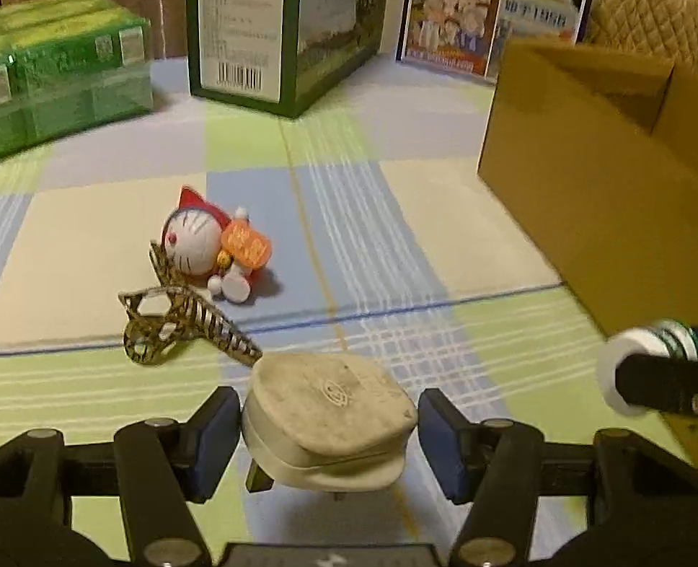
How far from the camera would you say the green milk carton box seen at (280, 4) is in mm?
About 428 mm.
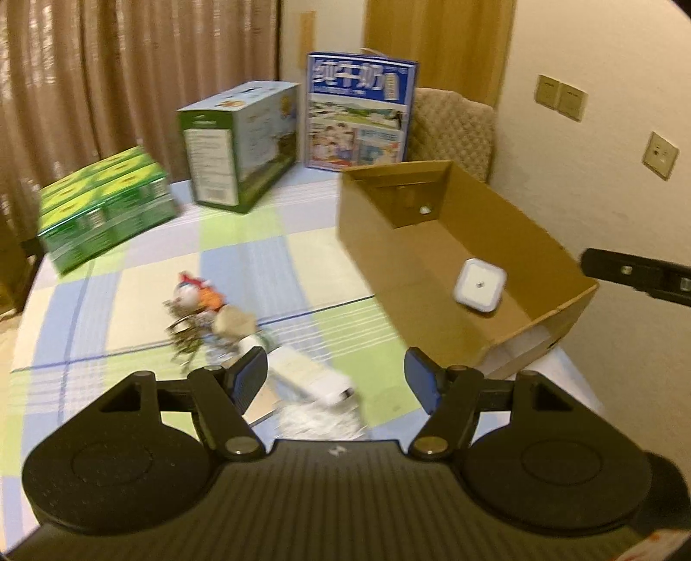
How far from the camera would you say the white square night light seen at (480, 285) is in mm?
About 421 mm.
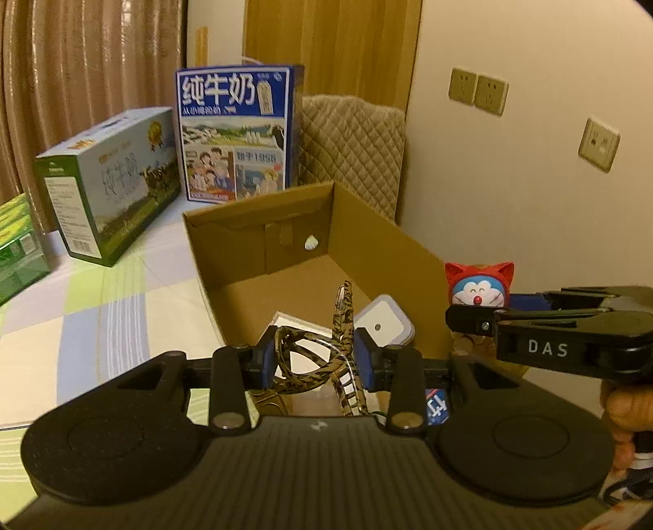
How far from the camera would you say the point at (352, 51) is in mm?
About 618 mm.
